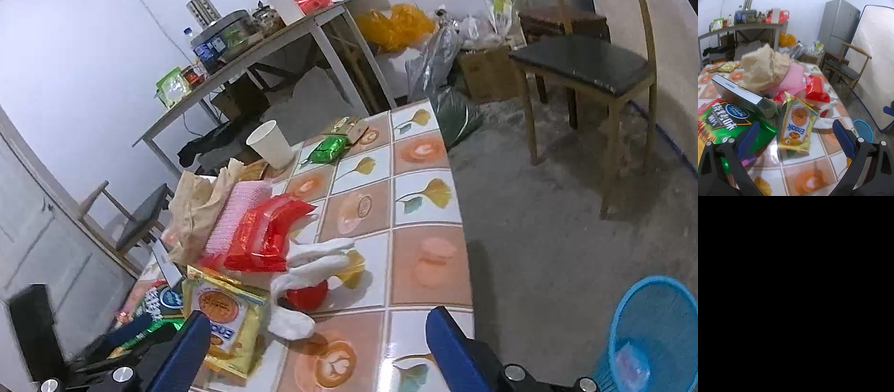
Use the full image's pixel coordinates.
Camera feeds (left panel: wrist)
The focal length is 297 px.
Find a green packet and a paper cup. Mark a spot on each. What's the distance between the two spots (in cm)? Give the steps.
Green packet: at (329, 148), depth ≈ 49.7 cm
Paper cup: at (271, 144), depth ≈ 55.9 cm
Offset across the image ≈ 11.4 cm
Depth offset = 55.9 - 49.7 = 6.2 cm
Straight-line distance = sqrt(offset across the image^2 + depth offset^2) = sqrt(11.4^2 + 6.2^2) = 13.0 cm
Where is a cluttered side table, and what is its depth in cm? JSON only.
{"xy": [242, 57], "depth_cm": 88.7}
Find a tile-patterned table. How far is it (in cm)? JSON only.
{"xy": [429, 254], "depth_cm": 27.3}
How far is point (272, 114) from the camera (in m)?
1.507
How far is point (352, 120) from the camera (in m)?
0.508
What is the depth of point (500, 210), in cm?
81.2
